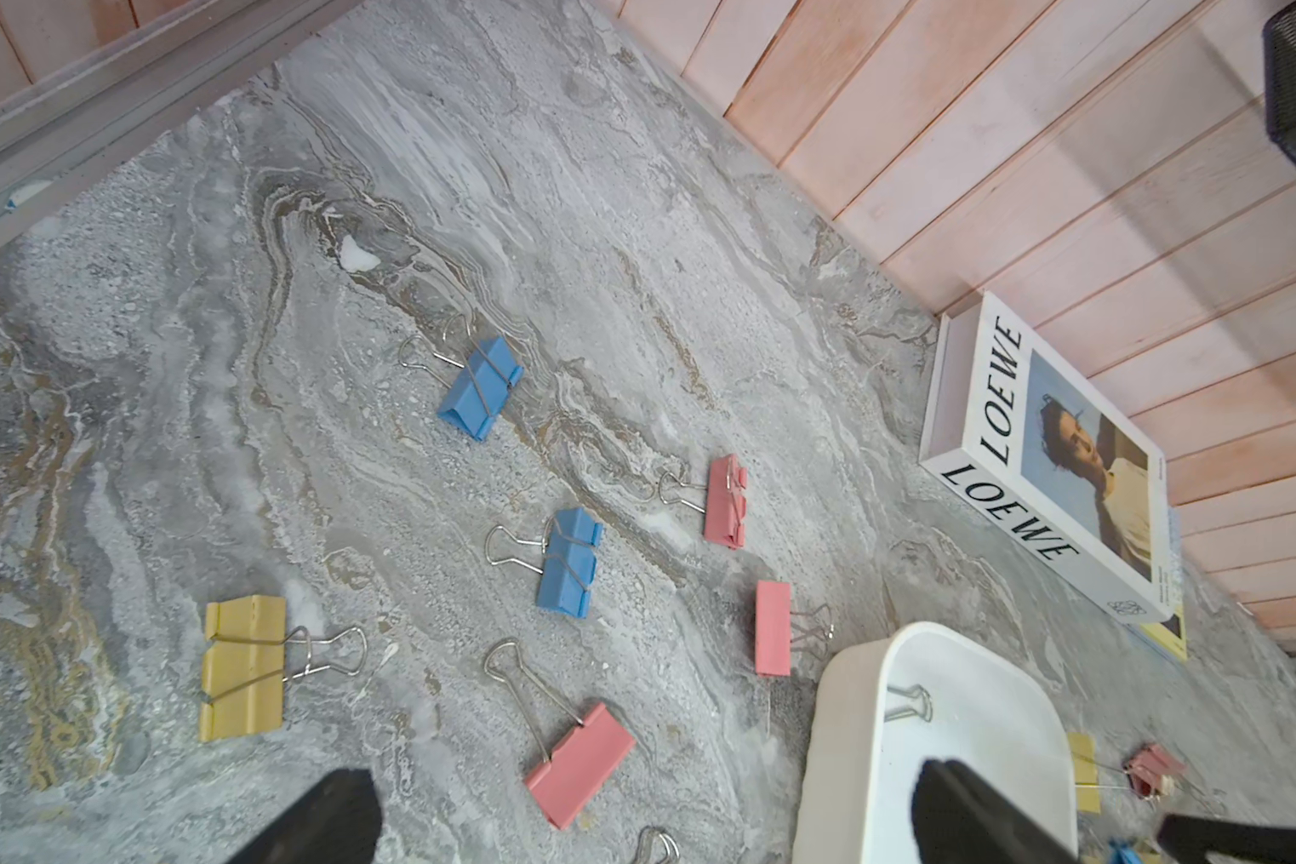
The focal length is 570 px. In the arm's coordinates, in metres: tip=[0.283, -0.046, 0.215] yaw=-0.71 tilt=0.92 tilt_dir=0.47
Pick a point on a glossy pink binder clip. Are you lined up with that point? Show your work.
Glossy pink binder clip: at (594, 747)
Going straight down, the gripper lands at: (451, 723)
Error right in the picture ≈ 0.066 m
Error up in the picture ≈ -0.011 m
Picture right, in the arm's axes = (cos(yaw), sin(yaw)) = (cos(-0.71), sin(-0.71)) = (0.758, -0.652)
Picture up, in the arm's axes = (-sin(yaw), cos(yaw)) = (0.652, 0.758)
Move = error right * picture right + error up * picture up = 0.066 * (0.758, -0.652) + (-0.011) * (0.652, 0.758) = (0.043, -0.051) m
New position = tip + move = (0.283, -0.046) + (0.043, -0.051) = (0.326, -0.097) m
Length of the move = sqrt(0.043^2 + (-0.051)^2) = 0.067 m
Lined up (within 0.02 m)? 0.067 >= 0.02, so no
